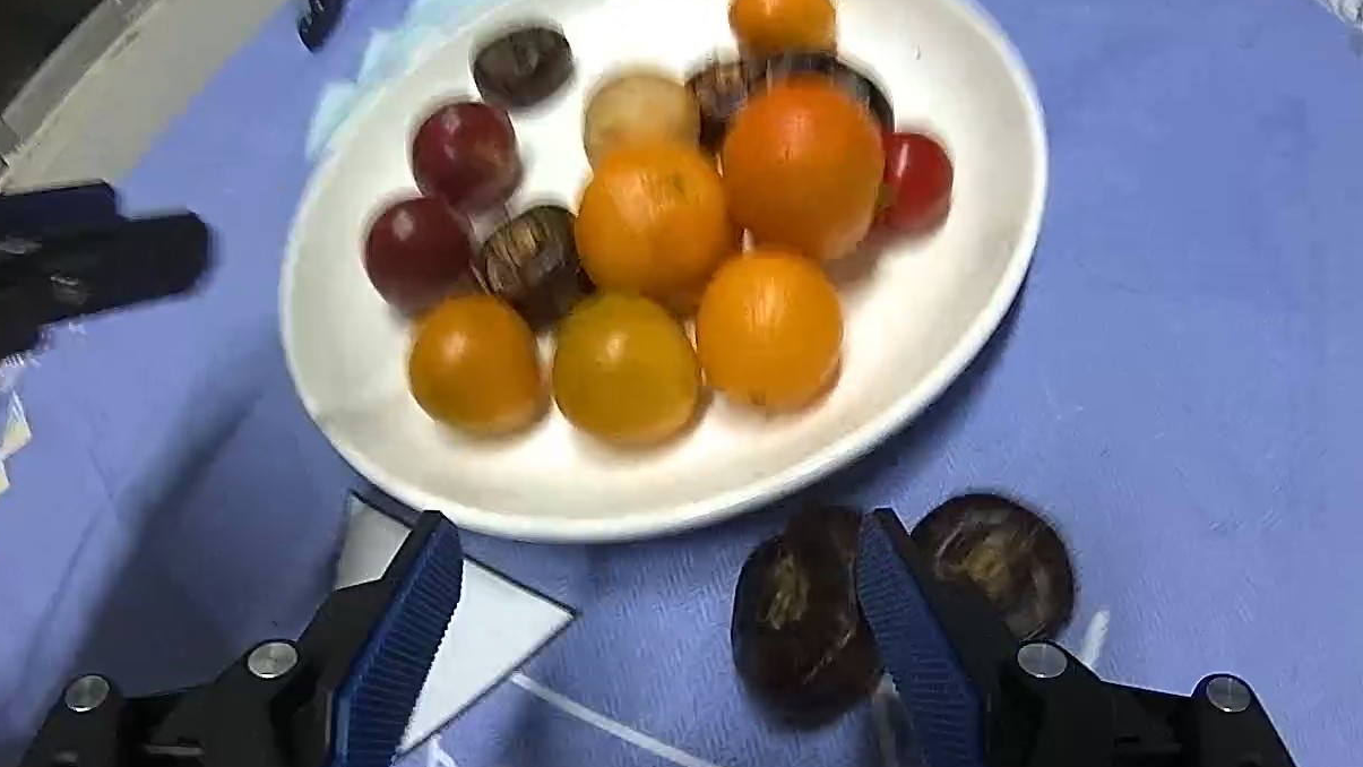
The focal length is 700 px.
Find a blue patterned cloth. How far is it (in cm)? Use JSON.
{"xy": [1251, 375], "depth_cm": 14.0}
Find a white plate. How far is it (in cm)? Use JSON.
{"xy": [937, 293], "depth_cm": 17.1}
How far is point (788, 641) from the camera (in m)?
0.13
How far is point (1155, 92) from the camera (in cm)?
19.8
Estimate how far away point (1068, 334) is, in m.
0.17
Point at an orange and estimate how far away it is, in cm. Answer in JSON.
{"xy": [767, 324], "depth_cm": 15.7}
